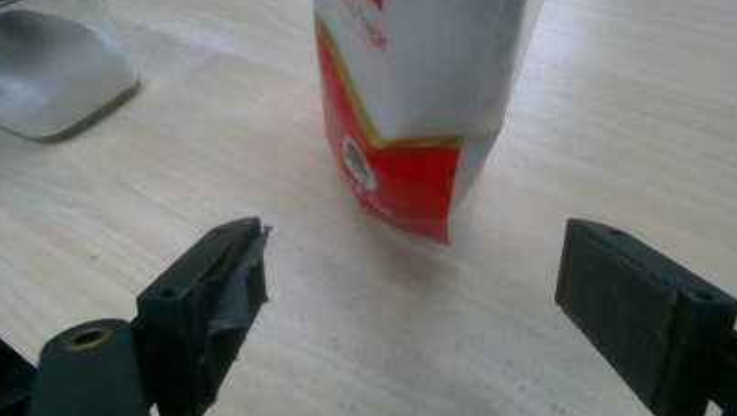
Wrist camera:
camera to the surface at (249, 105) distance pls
Approximately 9.0 in.
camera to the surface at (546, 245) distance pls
Approximately 6.4 in.
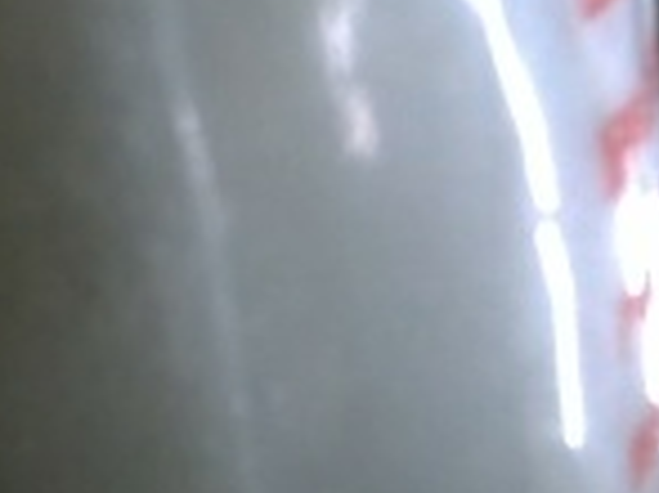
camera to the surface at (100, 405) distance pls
Approximately 1.9 in.
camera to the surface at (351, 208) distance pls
Approximately 2.0 in.
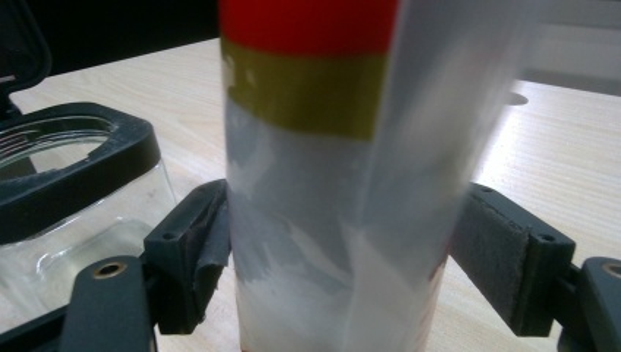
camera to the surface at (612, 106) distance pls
Approximately 12.7 in.
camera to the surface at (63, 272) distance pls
Approximately 7.1 in.
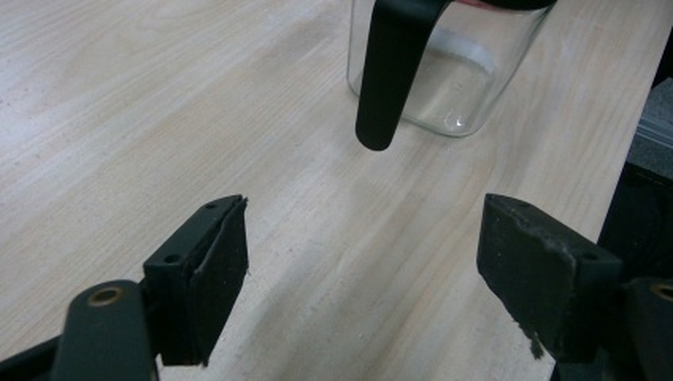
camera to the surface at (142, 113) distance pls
Approximately 6.6 in.
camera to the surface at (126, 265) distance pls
Approximately 5.1 in.
